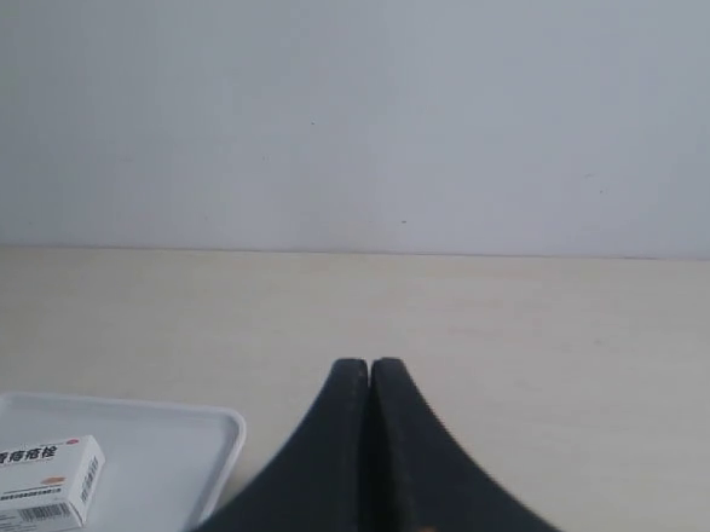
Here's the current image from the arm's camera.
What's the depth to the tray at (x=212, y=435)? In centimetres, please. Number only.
50.5
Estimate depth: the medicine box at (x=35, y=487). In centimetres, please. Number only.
44.0
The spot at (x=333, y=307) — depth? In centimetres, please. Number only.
64.0
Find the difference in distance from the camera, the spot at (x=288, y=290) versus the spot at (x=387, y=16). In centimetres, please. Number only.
12.2
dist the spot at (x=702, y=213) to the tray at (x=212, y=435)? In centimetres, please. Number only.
52.2
